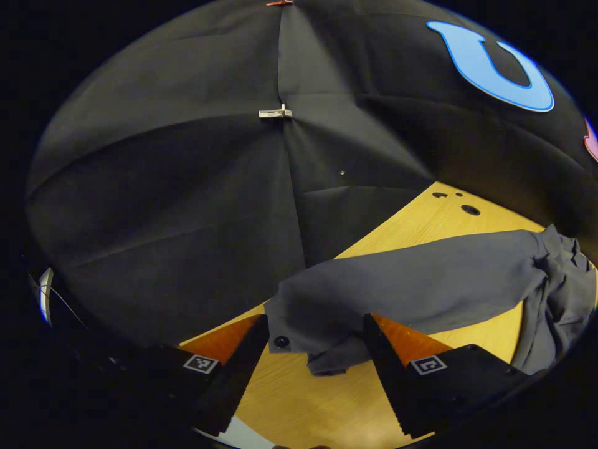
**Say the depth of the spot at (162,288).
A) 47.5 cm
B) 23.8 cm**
A)

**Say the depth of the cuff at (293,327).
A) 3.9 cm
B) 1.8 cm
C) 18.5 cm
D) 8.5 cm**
C)

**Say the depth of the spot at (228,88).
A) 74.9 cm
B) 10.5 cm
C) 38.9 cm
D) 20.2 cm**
C)

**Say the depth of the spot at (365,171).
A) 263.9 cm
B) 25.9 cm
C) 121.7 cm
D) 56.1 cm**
D)

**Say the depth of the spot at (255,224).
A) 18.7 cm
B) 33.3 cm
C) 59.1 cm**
C)

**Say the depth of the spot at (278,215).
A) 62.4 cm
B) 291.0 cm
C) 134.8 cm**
A)

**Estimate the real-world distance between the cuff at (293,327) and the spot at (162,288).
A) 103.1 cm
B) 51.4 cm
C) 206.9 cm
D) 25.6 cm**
B)

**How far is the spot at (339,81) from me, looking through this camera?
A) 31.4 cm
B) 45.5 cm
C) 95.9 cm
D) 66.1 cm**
B)

